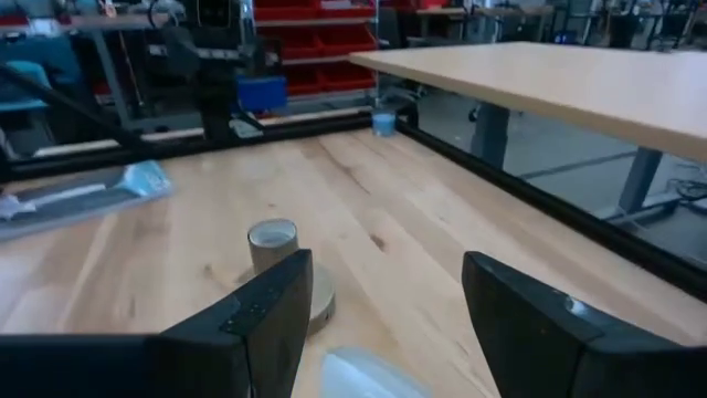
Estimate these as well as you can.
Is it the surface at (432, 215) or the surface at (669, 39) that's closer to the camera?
The surface at (432, 215)

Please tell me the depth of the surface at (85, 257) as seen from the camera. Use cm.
About 40.1 cm

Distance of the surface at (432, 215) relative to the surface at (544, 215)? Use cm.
About 13.4 cm

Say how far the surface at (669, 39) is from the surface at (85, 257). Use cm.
About 404.6 cm

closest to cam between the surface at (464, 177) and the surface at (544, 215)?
The surface at (544, 215)

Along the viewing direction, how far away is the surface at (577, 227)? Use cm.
About 40.6 cm

